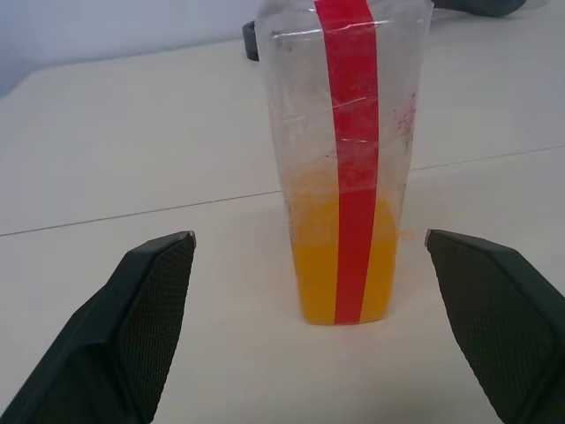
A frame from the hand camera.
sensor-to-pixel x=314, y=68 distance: 96 millimetres
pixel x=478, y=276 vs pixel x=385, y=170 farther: Pixel x=385, y=170
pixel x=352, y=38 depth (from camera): 91 millimetres
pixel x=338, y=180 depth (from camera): 115 millimetres
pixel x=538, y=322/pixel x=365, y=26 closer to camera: Pixel x=538, y=322
